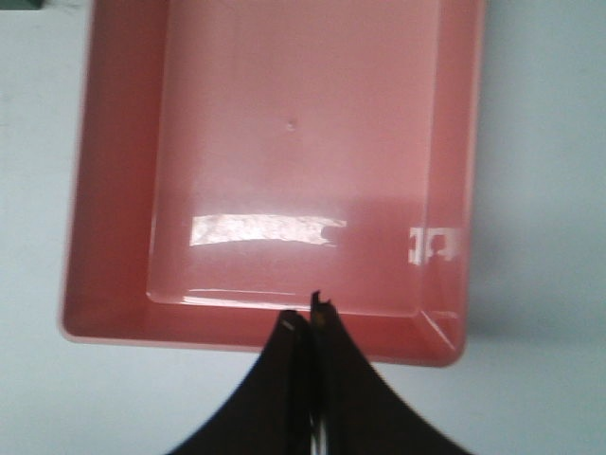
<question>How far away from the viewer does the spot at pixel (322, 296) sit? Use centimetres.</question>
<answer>approx. 36.2 cm</answer>
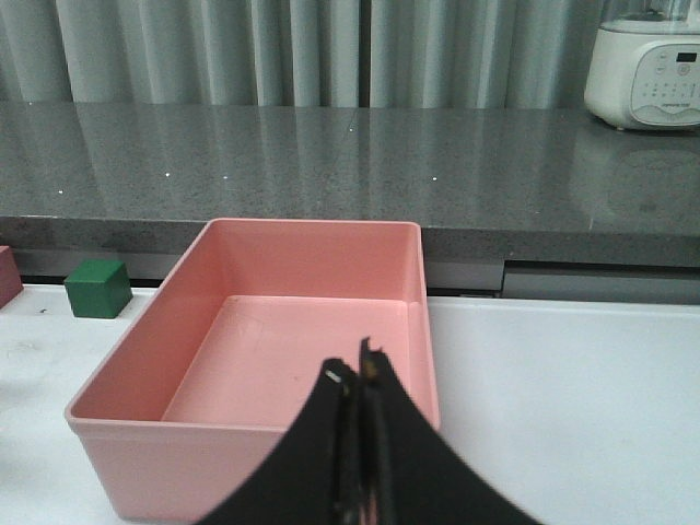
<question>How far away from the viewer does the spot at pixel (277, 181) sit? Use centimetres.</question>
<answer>approx. 76.1 cm</answer>
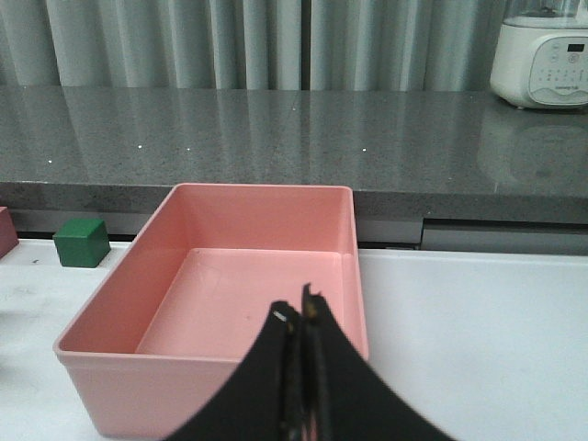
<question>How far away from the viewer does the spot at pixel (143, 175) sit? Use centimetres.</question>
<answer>approx. 66.5 cm</answer>
